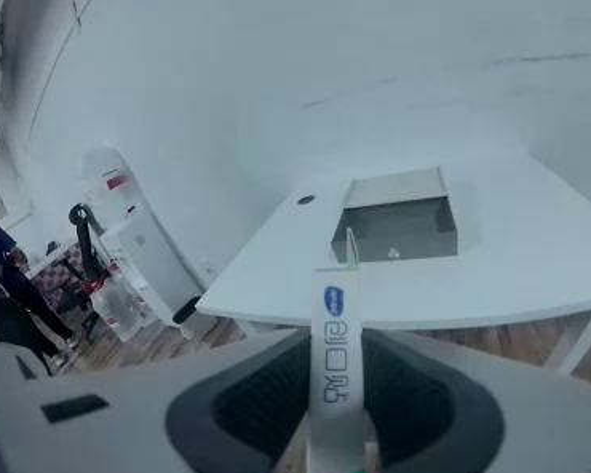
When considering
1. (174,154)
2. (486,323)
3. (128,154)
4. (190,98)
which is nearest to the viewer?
(486,323)

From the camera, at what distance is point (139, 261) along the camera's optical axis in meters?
1.377

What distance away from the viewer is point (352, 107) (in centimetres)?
69.2

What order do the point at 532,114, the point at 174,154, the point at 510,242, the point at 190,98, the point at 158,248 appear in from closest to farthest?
the point at 510,242 → the point at 532,114 → the point at 190,98 → the point at 174,154 → the point at 158,248

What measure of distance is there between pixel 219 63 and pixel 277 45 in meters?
0.246

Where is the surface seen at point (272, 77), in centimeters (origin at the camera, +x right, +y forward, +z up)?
(-9.6, 72.9, 54.0)

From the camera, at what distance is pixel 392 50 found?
21.33 inches

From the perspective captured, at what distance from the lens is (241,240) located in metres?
1.260

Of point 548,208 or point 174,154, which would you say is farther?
point 174,154

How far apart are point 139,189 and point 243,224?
76.6 cm

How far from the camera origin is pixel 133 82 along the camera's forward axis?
951 mm

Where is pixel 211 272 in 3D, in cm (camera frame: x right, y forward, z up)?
(-54.5, 156.1, -23.5)

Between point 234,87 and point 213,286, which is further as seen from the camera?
point 234,87

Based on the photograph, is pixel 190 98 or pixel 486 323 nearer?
pixel 486 323

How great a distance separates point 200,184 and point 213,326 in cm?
96.1

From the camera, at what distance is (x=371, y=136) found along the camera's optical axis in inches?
28.46

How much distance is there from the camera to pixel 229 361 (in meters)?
0.078

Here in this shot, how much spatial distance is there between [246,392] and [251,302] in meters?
0.429

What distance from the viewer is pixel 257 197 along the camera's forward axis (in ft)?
3.454

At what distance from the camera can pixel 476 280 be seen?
11.87 inches

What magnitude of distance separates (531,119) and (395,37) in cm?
49.6

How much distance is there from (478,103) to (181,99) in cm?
112.9

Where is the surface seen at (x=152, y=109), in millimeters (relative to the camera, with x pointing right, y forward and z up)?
(-701, 997, 578)
